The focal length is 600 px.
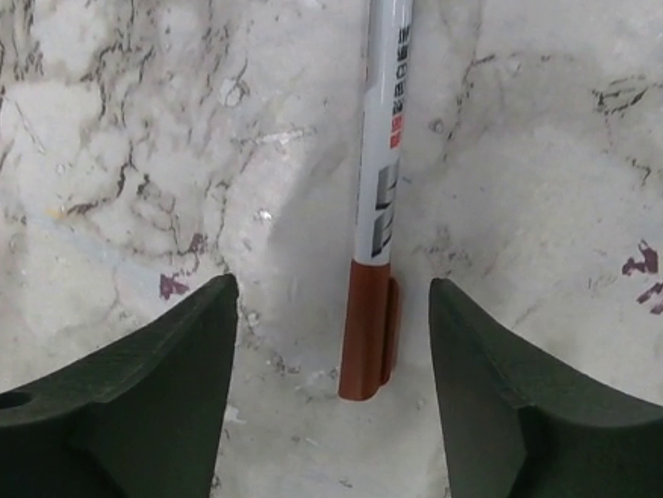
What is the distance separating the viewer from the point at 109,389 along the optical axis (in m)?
0.08

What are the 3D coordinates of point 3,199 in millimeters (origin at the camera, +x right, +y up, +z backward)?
(-99, 15, -182)

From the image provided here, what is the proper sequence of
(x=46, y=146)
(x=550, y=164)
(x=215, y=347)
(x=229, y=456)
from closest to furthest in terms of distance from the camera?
(x=215, y=347), (x=550, y=164), (x=46, y=146), (x=229, y=456)

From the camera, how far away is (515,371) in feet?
0.28

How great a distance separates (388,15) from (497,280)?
7.8 cm

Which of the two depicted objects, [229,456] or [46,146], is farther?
[229,456]

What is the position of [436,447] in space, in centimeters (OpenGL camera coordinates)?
(3.3, -6.2, -18.7)

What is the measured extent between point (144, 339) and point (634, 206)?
127mm

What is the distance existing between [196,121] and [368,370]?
0.09 metres

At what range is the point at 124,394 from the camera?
0.263 feet

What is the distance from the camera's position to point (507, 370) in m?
0.09

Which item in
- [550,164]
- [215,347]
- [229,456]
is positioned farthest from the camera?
[229,456]

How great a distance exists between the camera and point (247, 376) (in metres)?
0.19

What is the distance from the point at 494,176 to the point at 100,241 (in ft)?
0.38

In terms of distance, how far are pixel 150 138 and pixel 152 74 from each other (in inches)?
0.70

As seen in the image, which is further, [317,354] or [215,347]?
[317,354]

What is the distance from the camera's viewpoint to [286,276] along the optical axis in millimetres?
176

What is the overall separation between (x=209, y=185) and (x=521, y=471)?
0.414 feet

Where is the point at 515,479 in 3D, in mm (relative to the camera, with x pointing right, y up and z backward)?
(21, -26, -69)

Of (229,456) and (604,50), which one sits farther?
(229,456)

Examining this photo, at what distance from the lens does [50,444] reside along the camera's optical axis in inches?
2.40

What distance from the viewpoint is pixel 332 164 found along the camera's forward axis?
0.16m

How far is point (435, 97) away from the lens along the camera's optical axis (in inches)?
6.03
